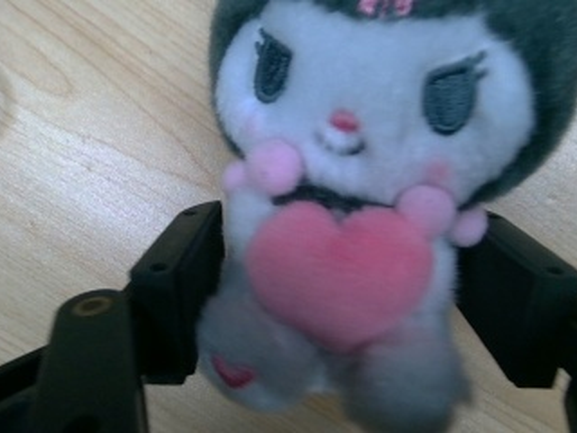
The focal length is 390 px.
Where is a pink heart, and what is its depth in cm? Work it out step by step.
Position in the image: (338, 273)
Edges: (301, 328), (373, 210)
Span in the image = sqrt((373 - 301)**2 + (328 - 210)**2) = 138 px
Actual span ~ 2.3 cm
Distance = focal length * actual span / span in the image = 390 * 2.3 / 138 = 6.5 cm
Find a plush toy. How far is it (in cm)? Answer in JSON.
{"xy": [393, 101], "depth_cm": 6.4}
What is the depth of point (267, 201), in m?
0.062
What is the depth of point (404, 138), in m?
0.065
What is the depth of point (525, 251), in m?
0.073
